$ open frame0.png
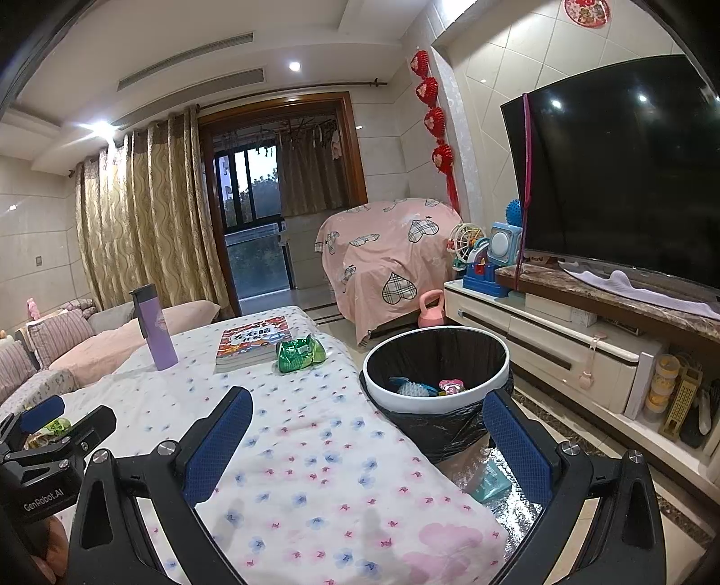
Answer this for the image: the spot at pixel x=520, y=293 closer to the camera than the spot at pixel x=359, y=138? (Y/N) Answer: Y.
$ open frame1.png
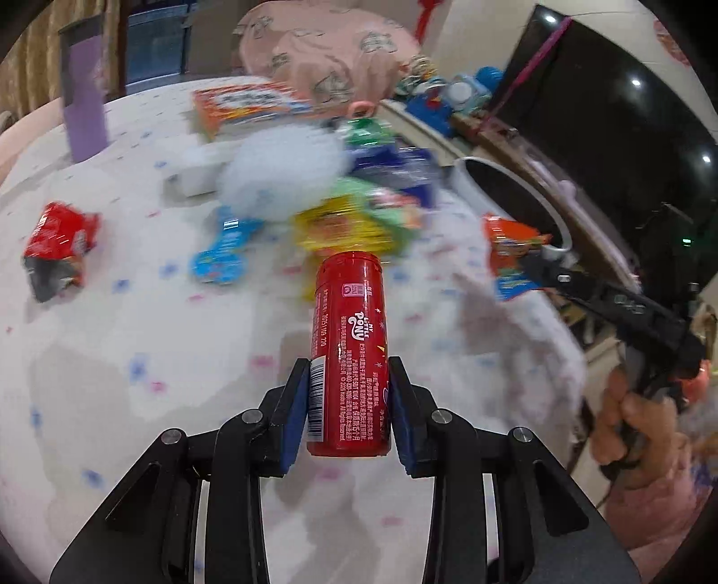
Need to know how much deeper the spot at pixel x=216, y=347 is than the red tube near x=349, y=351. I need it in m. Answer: About 0.04 m.
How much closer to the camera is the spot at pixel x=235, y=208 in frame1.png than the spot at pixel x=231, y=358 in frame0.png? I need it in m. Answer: 0.31 m.
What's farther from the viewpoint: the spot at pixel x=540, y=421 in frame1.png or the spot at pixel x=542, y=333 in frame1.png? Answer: The spot at pixel x=542, y=333 in frame1.png.
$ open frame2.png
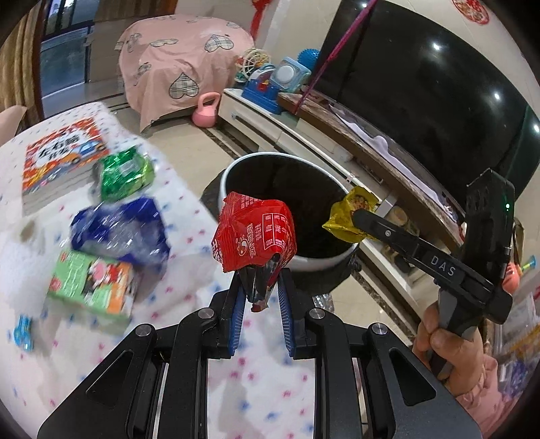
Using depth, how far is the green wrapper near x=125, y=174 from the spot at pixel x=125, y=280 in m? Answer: About 0.15 m.
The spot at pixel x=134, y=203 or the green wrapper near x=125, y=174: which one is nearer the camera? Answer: The spot at pixel x=134, y=203.
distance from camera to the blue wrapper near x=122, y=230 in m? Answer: About 0.14 m.
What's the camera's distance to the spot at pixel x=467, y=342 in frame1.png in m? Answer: About 0.19 m.
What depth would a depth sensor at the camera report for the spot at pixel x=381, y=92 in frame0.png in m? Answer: About 2.13 m.
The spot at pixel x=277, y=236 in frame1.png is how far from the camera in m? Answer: About 0.20 m.
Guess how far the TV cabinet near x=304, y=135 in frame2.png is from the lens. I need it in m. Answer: About 0.94 m.
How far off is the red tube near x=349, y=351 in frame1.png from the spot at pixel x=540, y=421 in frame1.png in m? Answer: About 0.18 m.
